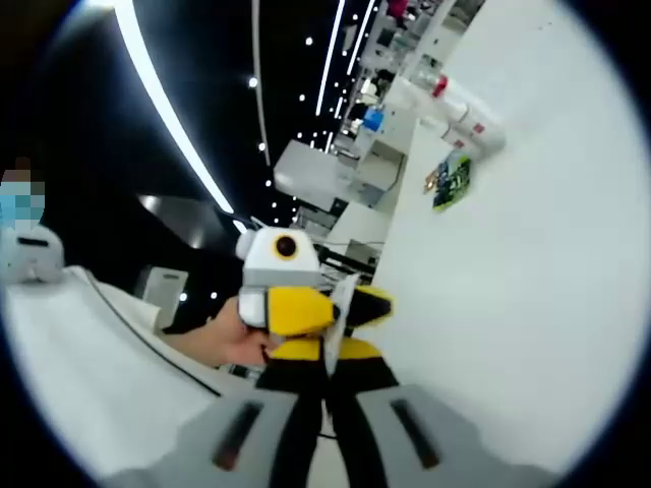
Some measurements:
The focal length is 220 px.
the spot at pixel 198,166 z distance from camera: 208.4 centimetres.
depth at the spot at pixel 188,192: 250.5 centimetres.
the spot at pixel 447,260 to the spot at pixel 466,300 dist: 8.9 centimetres.
